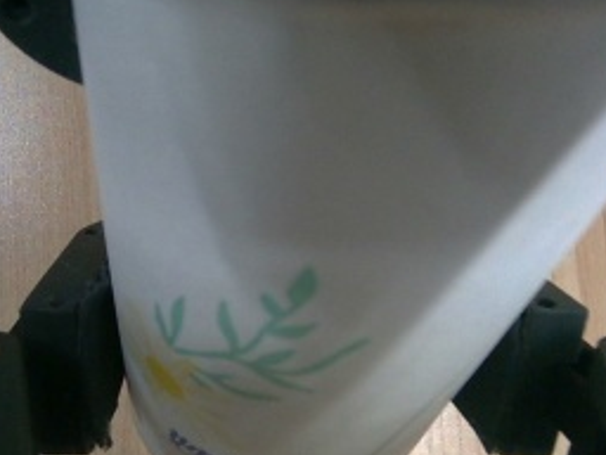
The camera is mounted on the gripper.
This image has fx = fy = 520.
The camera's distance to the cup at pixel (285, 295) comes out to 0.05 meters.
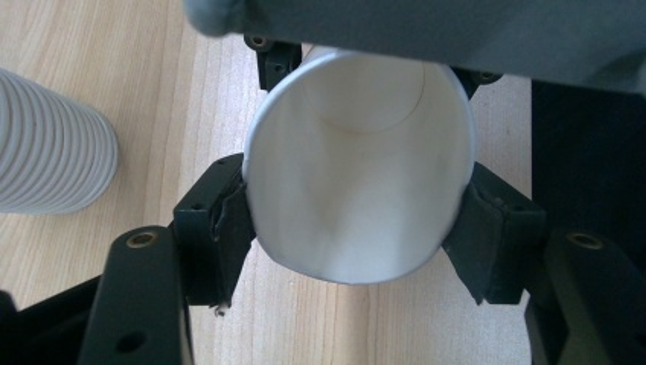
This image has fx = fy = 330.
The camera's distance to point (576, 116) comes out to 0.23 meters.
